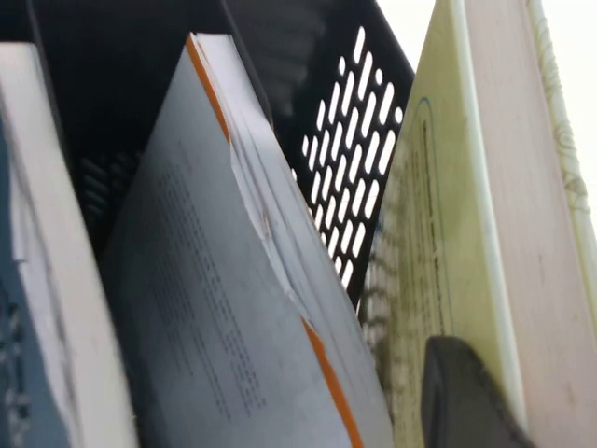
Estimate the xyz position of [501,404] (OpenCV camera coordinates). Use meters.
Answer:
(0.030, 0.026, 0.084)

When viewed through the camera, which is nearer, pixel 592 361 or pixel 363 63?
pixel 592 361

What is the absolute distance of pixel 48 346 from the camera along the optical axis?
0.517 ft

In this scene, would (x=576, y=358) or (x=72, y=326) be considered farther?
(x=72, y=326)

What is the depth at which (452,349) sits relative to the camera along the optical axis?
0.333 ft

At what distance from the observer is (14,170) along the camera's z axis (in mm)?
181

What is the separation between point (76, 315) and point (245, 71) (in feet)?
0.385

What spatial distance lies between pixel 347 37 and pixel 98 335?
0.733 ft

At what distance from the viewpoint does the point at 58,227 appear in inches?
6.88

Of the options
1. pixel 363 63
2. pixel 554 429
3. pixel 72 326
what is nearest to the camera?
pixel 554 429

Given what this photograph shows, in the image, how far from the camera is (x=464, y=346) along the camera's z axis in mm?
103

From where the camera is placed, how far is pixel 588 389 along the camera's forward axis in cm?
9.1

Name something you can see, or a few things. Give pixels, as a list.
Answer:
- yellow cover (438, 233)

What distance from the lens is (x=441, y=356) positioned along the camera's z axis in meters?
0.099

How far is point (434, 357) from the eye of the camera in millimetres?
102

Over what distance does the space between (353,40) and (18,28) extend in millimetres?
171

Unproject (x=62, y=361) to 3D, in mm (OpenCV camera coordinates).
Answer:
(-64, 36, 157)
